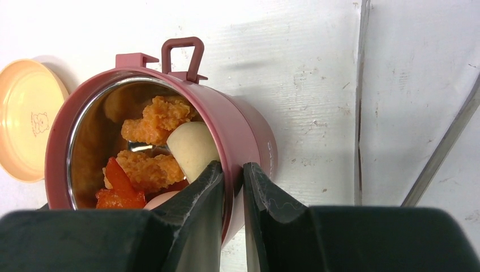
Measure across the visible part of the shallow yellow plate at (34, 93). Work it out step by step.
Real size ≈ 19.9 cm
Opposite edges: (33, 60), (33, 182)
Apparent size = 182 - 60 = 122 px
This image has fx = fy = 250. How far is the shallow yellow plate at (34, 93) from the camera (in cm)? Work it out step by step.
Depth = focal length · real size / apparent size = 250 · 19.9 / 122 = 40.8 cm
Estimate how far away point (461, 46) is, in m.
0.222
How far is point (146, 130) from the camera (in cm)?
17.9
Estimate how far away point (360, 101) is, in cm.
25.2
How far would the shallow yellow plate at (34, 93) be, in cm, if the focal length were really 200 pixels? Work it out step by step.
Depth = focal length · real size / apparent size = 200 · 19.9 / 122 = 32.6 cm
